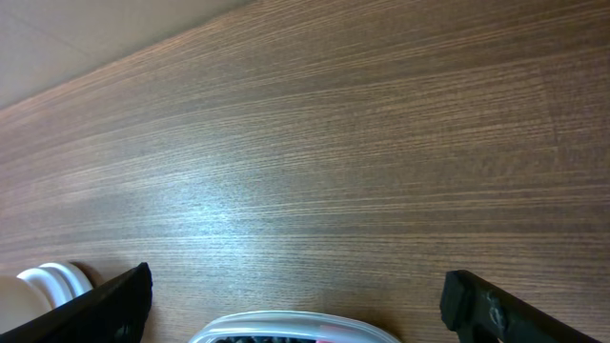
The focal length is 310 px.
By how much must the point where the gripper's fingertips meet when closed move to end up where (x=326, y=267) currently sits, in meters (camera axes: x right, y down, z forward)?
(0.020, 0.042, 0.153)

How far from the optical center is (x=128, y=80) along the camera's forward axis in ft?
1.25

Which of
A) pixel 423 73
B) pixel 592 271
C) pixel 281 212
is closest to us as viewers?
pixel 592 271

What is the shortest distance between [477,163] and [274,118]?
6.74 inches

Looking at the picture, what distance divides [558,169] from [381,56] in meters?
0.15

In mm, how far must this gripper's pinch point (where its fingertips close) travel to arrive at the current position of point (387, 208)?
155

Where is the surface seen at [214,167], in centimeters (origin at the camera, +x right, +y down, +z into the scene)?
(-8.6, -0.4, 30.7)

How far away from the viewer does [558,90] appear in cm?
20.3

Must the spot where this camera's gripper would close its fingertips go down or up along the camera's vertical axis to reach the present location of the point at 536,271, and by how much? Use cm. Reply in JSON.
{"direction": "down", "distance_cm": 2.9}

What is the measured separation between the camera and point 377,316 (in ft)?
0.74

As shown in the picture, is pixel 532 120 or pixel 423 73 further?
pixel 423 73

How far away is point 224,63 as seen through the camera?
0.32 meters

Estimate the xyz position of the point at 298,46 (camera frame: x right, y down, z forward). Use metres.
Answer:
(-0.003, -0.116, 0.288)

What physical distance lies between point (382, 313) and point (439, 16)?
0.761 ft

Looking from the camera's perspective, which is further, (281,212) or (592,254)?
(281,212)

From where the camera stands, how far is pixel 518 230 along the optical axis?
200 mm

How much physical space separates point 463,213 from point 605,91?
0.11 meters

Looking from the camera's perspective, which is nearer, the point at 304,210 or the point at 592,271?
the point at 592,271

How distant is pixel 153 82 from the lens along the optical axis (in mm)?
362

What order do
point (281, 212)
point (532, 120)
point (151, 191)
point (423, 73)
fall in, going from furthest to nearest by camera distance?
point (151, 191) → point (281, 212) → point (423, 73) → point (532, 120)

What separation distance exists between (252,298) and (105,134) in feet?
0.92

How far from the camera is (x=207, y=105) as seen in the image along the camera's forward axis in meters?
0.32

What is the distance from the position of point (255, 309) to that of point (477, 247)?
18.2 cm

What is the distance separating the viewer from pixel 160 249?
0.32m

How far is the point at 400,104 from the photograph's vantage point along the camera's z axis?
9.57 inches

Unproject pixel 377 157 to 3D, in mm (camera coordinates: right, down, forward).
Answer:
(60, -10, 244)

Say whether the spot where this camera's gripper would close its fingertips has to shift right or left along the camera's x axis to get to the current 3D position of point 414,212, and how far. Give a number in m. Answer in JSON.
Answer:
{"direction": "right", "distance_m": 0.083}
